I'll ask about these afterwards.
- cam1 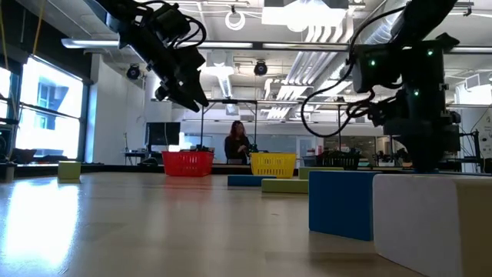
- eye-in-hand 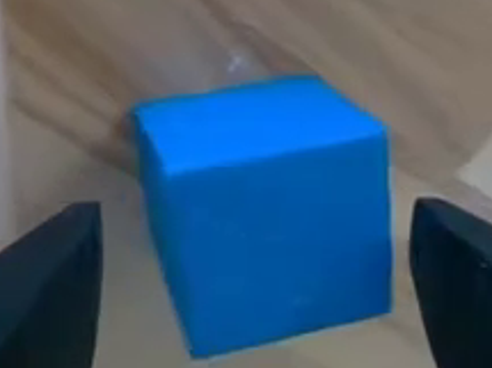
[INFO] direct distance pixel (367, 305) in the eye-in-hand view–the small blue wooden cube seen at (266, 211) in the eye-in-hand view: 2.2 centimetres
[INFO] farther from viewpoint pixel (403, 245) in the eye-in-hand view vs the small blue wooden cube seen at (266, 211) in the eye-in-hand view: pixel (403, 245) in the eye-in-hand view
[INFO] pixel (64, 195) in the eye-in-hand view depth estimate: 12.9 centimetres
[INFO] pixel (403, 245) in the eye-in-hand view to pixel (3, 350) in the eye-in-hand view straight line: 10.1 centimetres
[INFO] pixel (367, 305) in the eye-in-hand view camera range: 11.1 centimetres
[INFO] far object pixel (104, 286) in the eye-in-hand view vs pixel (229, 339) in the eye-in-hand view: pixel (104, 286) in the eye-in-hand view
